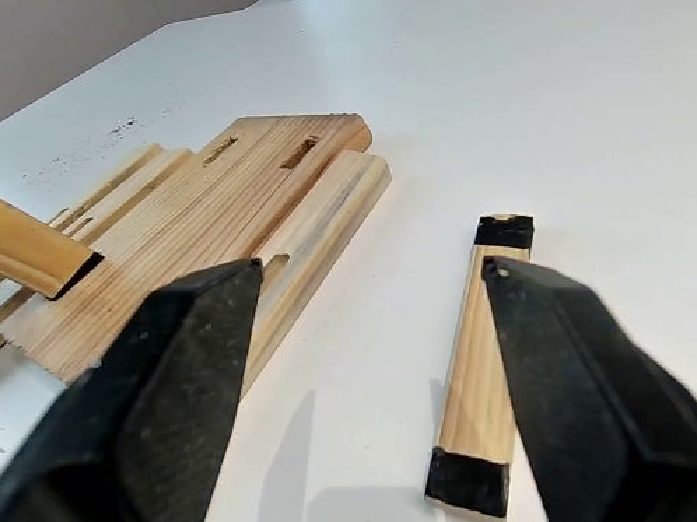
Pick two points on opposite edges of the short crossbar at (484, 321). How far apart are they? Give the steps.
True span: about 11.7 cm
Edges: (465, 512), (495, 215)
Apparent span = sqrt((495 - 465)^2 + (512 - 215)^2) = 299 px
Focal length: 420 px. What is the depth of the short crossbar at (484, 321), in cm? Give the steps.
Distance = focal length * true span / apparent span = 420 * 11.7 / 299 = 16.4 cm
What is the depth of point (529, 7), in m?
0.400
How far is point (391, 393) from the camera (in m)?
0.166
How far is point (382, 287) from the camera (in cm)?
20.7
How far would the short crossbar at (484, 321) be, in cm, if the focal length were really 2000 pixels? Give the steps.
Distance = focal length * true span / apparent span = 2000 * 11.7 / 299 = 78.3 cm
